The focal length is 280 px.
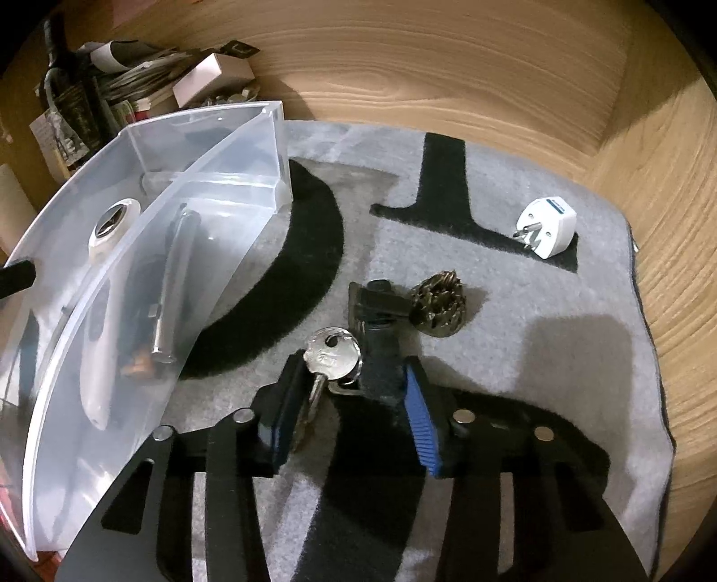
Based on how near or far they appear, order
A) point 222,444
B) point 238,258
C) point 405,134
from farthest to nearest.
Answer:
point 405,134 → point 238,258 → point 222,444

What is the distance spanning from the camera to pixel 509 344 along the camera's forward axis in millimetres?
128

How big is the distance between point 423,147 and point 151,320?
0.823 feet

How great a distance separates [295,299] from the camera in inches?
5.64

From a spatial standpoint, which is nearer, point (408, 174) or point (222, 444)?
point (222, 444)

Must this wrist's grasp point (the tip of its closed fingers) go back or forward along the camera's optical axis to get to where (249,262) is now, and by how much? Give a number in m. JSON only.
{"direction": "forward", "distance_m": 0.027}

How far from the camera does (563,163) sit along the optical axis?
234mm

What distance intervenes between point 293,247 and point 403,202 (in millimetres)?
84

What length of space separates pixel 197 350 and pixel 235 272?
51mm

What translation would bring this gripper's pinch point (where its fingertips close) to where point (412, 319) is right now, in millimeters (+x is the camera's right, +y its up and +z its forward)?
(28, 25, 2)

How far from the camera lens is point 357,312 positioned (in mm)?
133

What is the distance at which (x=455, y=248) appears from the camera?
0.538ft

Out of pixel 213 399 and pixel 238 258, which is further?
pixel 238 258

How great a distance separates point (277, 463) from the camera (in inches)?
2.60

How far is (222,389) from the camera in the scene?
11.5 centimetres

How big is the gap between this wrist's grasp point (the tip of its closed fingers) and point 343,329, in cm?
2.2

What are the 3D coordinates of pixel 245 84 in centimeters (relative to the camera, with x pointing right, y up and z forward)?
(-12.7, 25.5, 24.1)

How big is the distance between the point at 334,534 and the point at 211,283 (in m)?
0.140

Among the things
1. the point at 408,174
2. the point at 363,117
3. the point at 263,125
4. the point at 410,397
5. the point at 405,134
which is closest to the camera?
the point at 410,397

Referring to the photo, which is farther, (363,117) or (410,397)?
(363,117)

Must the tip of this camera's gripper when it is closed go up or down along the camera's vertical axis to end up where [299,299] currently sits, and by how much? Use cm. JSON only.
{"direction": "up", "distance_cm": 3.5}

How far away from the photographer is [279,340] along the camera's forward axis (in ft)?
0.428

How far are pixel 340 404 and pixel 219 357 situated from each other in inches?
2.51

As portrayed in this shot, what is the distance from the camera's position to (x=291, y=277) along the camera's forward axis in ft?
0.494

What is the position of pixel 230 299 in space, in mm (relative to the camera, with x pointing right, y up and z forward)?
(-67, -2, 143)

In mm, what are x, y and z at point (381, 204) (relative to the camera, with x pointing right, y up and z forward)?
(21, 64, 184)

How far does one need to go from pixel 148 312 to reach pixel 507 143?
362mm
